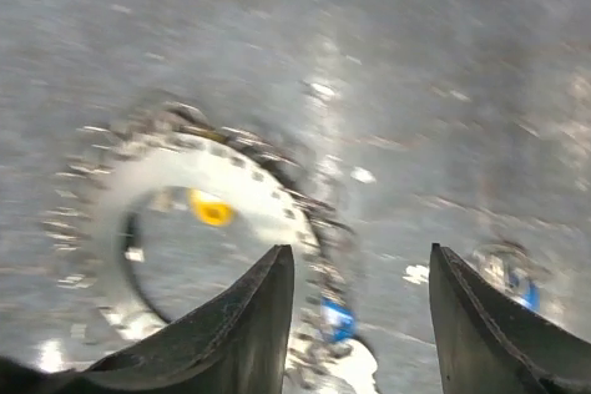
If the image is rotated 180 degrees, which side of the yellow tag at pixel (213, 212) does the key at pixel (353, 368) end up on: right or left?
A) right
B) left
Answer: B) left
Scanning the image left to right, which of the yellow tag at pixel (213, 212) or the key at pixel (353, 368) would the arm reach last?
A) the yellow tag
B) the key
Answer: B) the key
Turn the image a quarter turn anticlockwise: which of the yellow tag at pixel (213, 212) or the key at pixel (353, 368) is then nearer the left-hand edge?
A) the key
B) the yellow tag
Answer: B) the yellow tag
